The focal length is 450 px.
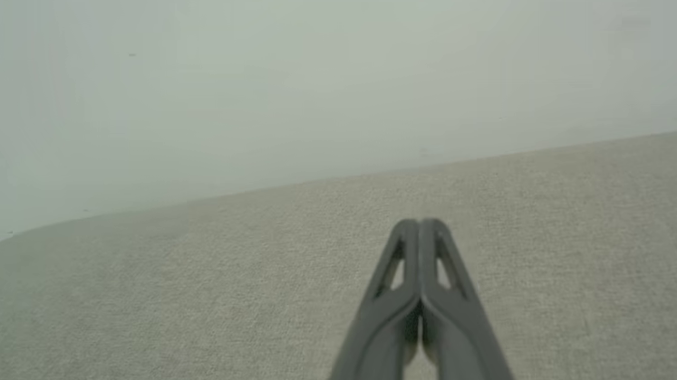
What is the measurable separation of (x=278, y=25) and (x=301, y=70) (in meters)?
0.059

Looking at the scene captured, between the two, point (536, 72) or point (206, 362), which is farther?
point (536, 72)

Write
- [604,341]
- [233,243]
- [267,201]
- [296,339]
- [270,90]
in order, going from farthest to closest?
[270,90], [267,201], [233,243], [296,339], [604,341]

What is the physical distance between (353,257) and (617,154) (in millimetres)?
247

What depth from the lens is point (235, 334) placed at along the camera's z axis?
0.301m

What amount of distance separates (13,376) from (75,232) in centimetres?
27.5

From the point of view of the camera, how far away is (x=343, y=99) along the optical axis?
60.7 centimetres

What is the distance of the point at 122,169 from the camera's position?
782 mm

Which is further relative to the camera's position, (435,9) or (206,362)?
(435,9)

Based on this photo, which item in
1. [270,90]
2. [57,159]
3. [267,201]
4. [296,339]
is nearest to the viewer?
[296,339]

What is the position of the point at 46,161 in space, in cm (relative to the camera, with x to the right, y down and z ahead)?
(-48.2, -4.7, 82.1)

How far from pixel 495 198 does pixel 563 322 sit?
0.479 feet

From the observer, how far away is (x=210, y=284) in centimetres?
36.1

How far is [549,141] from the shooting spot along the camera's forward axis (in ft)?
1.798

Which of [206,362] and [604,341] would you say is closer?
[604,341]

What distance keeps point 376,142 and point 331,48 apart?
0.448 ft

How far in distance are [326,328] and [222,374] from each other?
0.216 feet

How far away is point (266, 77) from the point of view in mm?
624

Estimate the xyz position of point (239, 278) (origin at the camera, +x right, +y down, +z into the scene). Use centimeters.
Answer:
(-7.5, 6.8, 35.8)

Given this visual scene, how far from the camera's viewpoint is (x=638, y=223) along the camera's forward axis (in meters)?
0.264

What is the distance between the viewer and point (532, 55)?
50.6 cm

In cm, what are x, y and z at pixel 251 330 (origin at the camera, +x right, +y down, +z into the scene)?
(-5.6, 9.2, 29.8)

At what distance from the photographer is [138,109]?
71.2 centimetres
